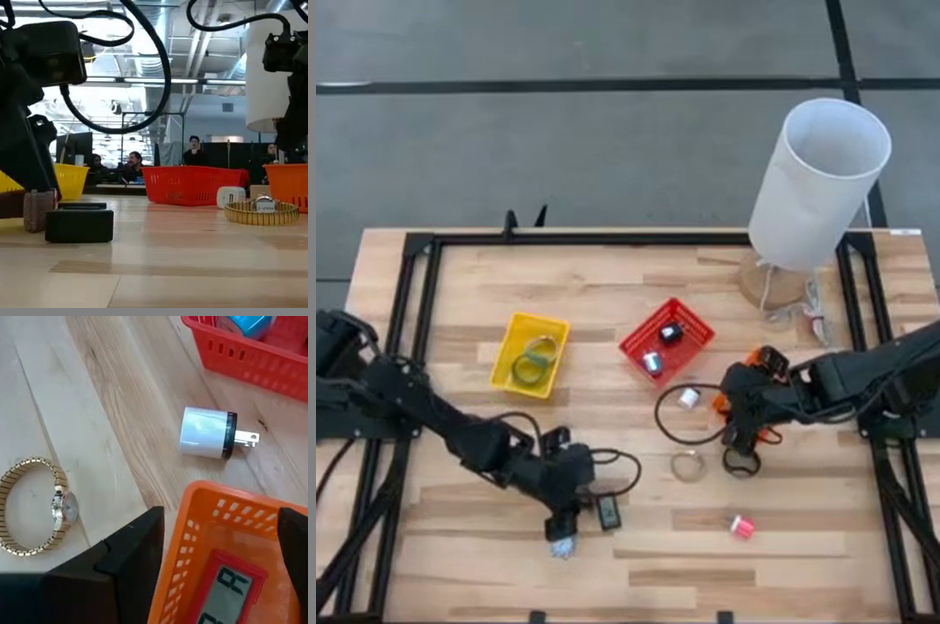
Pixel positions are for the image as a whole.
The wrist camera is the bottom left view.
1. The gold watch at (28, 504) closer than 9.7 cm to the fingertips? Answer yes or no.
no
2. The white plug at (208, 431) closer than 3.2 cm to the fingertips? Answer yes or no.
no
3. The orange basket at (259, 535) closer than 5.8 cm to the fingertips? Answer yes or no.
no
